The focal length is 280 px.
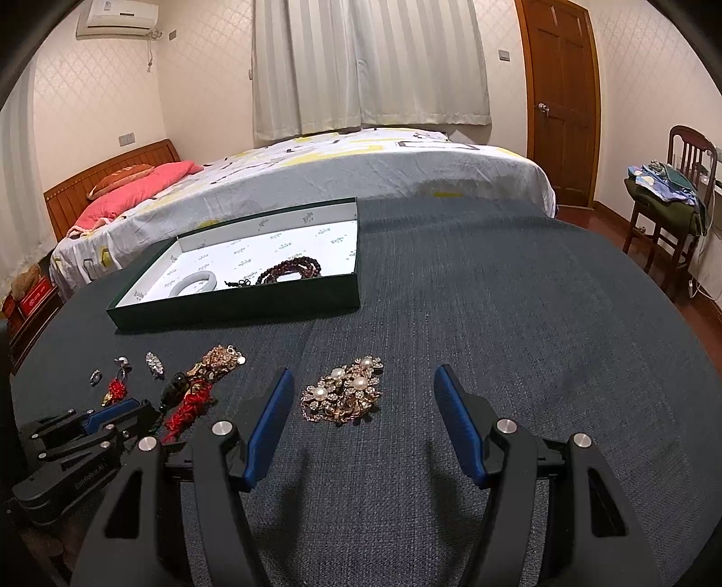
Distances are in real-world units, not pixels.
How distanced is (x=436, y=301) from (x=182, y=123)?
255.6 centimetres

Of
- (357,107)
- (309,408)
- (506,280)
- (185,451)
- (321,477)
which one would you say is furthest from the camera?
(357,107)

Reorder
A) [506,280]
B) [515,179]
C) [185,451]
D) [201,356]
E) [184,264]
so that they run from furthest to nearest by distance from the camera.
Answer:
[515,179], [184,264], [506,280], [201,356], [185,451]

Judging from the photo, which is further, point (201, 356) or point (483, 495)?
point (201, 356)

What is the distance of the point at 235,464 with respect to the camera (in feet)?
0.201

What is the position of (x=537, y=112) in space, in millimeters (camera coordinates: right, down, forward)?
(1311, -1453, 1408)

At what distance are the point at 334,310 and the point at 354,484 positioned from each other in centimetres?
14.7

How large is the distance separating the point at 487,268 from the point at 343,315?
0.507 ft

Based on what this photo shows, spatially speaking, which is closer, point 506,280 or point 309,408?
point 309,408

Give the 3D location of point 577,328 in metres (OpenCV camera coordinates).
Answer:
(0.180, 0.021, 0.183)

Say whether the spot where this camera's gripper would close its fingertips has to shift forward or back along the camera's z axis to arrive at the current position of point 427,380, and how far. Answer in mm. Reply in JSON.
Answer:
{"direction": "forward", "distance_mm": 44}

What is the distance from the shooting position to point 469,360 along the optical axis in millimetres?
181

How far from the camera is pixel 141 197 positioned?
0.976 metres

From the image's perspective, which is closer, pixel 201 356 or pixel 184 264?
pixel 201 356

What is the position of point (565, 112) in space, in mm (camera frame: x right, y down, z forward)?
(1591, -1524, 1345)

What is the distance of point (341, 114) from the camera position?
1.535 metres

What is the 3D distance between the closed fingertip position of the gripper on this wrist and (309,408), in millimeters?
60

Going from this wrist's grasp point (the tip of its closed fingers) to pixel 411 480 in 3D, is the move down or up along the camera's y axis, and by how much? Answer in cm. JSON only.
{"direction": "down", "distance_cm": 5.6}

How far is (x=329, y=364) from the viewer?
7.64 inches

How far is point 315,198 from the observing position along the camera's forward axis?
1.858 feet

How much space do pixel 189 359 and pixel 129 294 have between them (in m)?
0.197

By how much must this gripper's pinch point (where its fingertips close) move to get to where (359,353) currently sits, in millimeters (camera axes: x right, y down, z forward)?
(-5, -1, 69)

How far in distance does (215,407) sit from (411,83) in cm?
197.8

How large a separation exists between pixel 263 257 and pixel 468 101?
1901 millimetres

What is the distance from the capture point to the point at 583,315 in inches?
7.59

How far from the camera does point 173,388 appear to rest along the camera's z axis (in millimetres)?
170

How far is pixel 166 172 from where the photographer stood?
1.186 meters
